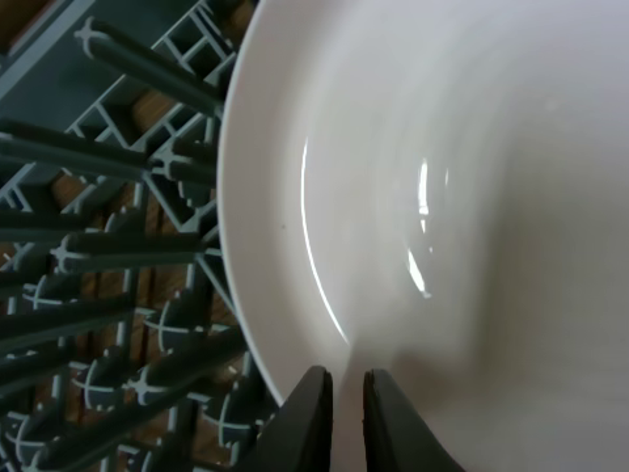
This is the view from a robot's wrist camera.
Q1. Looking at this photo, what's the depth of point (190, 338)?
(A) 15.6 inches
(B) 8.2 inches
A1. B

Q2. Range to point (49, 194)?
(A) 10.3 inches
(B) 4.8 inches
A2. A

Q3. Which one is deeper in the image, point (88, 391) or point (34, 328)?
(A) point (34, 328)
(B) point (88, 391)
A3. B

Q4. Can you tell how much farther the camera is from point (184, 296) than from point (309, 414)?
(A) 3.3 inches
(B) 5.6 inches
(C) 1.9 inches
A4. B

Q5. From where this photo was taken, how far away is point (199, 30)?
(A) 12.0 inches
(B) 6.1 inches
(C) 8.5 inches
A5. C

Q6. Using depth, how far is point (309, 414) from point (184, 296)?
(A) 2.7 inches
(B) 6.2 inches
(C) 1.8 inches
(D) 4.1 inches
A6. B

